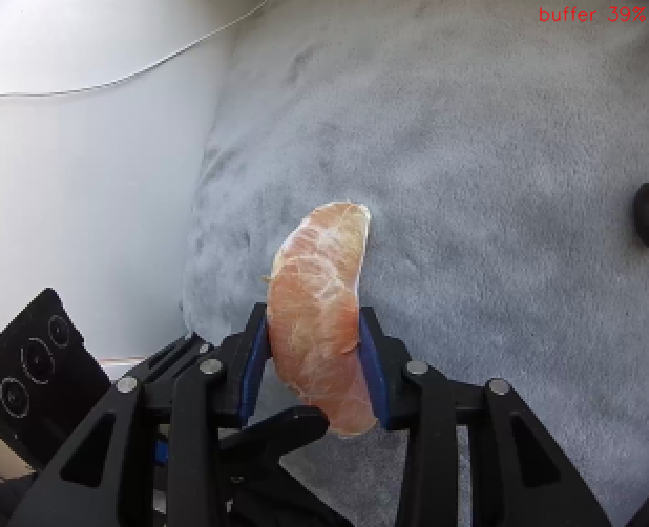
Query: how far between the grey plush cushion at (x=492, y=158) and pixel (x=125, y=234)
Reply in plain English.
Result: My estimate is 36.7 centimetres.
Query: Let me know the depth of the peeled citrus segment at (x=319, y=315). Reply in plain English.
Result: Estimated at 10.6 centimetres.
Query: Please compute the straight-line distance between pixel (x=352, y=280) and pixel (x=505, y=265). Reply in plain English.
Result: approx 6.5 centimetres
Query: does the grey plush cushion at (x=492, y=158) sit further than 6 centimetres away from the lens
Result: yep
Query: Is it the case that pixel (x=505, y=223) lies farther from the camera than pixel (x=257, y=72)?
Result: nope
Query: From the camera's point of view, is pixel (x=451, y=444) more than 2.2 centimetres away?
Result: yep
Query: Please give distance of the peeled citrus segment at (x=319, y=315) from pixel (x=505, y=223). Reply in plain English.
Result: Approximately 8.4 centimetres.
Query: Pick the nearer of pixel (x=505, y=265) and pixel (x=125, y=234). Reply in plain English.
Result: Pixel (x=505, y=265), it seems.
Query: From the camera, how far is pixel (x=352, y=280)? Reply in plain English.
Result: About 11.4 centimetres.
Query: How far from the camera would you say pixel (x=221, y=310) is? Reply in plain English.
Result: It's roughly 25.8 centimetres from the lens.
